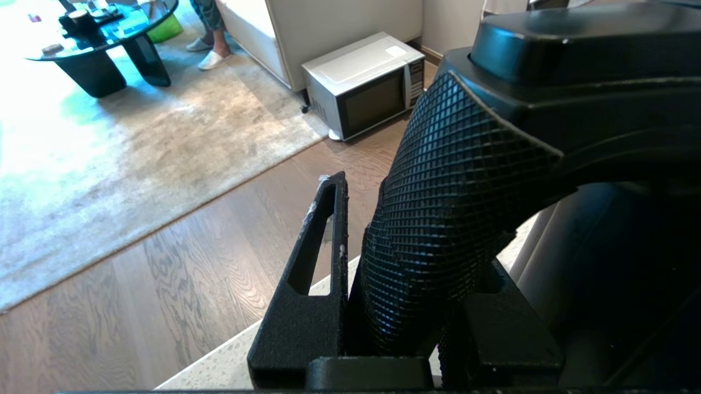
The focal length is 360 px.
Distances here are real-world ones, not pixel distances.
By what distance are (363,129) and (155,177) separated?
1.064 metres

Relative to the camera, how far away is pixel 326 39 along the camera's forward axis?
1.797m

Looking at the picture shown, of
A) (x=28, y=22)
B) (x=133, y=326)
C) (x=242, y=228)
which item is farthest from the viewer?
(x=28, y=22)

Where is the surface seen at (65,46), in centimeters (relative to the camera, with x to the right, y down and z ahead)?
(-154.0, -83.0, 190.5)

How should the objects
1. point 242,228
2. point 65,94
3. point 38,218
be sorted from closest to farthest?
point 242,228 → point 38,218 → point 65,94

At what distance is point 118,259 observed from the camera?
1.459 metres

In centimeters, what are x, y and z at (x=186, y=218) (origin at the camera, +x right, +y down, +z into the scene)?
(-72.6, 8.2, 156.5)

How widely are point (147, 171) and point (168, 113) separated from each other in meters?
0.506

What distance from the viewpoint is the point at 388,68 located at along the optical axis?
5.325 feet

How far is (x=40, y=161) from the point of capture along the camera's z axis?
6.411 feet

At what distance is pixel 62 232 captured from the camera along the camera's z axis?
1.594m

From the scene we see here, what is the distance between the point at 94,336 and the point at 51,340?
0.163m

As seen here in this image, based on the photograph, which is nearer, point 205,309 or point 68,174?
point 205,309

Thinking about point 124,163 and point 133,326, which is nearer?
point 133,326

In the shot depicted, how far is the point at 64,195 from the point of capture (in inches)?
68.82

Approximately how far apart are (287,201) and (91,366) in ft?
2.946

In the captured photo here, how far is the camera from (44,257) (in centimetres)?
151.1

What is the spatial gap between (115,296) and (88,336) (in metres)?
0.152

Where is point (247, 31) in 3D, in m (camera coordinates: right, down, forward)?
(-0.575, -0.945, 1.971)

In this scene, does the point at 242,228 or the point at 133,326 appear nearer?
the point at 133,326

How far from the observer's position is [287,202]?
5.113 ft

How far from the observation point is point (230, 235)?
1480 millimetres

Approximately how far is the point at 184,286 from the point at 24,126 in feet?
6.066
